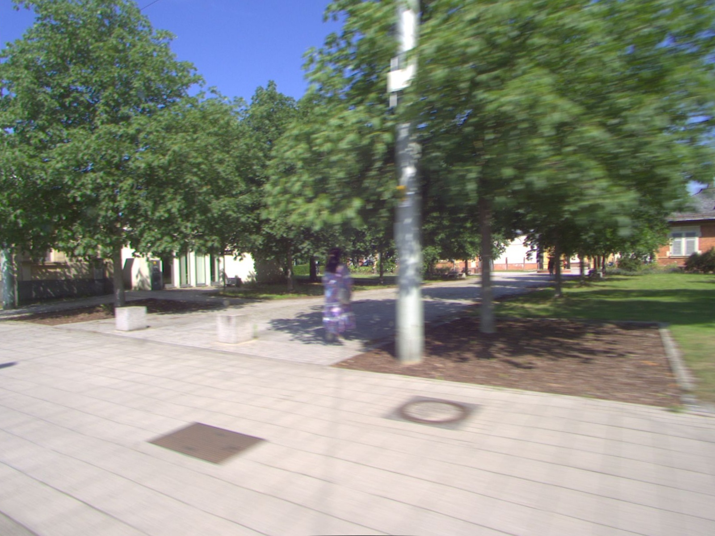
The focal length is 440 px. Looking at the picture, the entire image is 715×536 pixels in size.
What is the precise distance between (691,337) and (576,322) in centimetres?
286

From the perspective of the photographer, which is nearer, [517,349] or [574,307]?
[517,349]

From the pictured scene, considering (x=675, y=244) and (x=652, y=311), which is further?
(x=675, y=244)

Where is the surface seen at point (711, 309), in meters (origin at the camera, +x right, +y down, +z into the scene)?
(8.58, 0.97, 10.55)

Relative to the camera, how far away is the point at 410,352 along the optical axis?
6.94 meters

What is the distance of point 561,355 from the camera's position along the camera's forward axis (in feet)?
21.5

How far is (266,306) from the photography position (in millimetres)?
14720

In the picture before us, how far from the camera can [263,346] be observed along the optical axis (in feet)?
25.5

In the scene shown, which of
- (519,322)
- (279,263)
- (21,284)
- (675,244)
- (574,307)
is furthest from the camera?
(675,244)

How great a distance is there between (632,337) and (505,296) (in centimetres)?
1016

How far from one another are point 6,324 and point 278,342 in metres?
8.33

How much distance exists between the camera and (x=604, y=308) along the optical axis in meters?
11.6

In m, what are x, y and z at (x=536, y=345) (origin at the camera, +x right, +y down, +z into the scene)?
(2.95, 1.23, 7.19)

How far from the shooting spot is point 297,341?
8.13m

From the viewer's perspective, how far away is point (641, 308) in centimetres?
1139

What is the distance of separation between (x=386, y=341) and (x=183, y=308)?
10131 millimetres

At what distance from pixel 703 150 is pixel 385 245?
4245mm

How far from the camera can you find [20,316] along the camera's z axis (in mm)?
13518

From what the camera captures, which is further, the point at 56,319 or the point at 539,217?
the point at 56,319

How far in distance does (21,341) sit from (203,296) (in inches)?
398

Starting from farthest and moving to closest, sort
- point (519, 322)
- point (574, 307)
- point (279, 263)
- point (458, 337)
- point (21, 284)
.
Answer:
point (279, 263) → point (21, 284) → point (574, 307) → point (519, 322) → point (458, 337)

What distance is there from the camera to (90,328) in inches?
405

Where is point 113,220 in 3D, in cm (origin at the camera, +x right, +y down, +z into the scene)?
(-801, -148, 1453)
